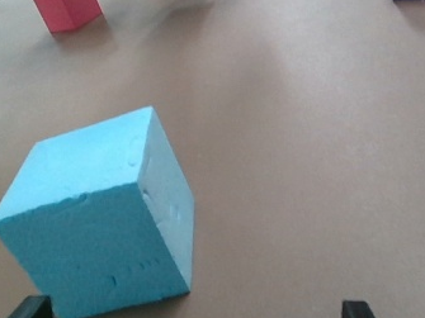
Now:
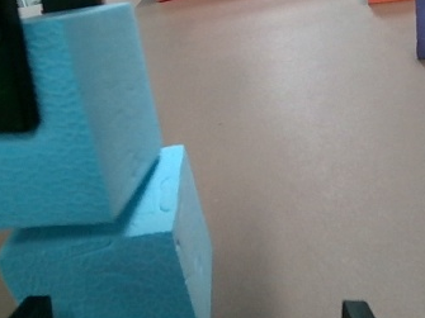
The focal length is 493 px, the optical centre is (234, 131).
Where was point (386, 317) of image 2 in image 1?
[345, 241]
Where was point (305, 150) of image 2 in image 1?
[281, 100]
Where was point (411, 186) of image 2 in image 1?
[377, 123]
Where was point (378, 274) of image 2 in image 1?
[341, 205]
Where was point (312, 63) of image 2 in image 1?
[292, 17]
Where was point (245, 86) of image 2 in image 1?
[228, 47]
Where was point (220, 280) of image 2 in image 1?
[201, 226]
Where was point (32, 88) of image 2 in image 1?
moved
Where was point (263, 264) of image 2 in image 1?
[240, 207]
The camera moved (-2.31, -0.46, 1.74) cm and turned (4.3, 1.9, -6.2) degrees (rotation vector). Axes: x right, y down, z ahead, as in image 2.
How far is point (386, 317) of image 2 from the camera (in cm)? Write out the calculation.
In image 1: (345, 241)
Lens distortion: small
Without the rotation = (345, 241) rotated by (-4.3, -1.9, 6.2) degrees = (315, 290)
Disparity in x = 315 - 386 = -71 px
Pixels from centre = 315 - 234 = 81 px
Depth = (focal length * move right - pixels from centre * move ahead) / disparity = (493 * (-2.31) - 81 * 1.74) / (-71) = (-1138.83 - 140.94) / (-71) = -1279.77 / (-71) = 18.0 cm
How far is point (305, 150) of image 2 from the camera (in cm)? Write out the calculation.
In image 1: (281, 100)
Lens distortion: small
Without the rotation = (281, 100) rotated by (-4.3, -1.9, 6.2) degrees = (266, 141)
Disparity in x = 266 - 305 = -39 px
Pixels from centre = 266 - 234 = 32 px
Depth = (focal length * move right - pixels from centre * move ahead) / disparity = (493 * (-2.31) - 32 * 1.74) / (-39) = (-1138.83 - 55.68) / (-39) = -1194.51 / (-39) = 30.6 cm
